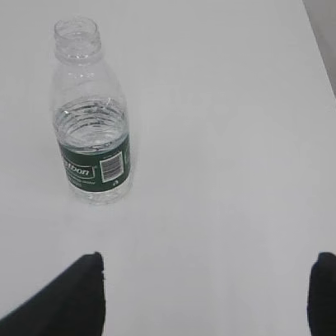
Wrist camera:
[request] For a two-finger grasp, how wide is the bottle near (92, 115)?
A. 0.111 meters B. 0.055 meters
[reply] B
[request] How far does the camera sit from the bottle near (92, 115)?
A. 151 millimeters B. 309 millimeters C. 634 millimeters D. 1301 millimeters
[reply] B
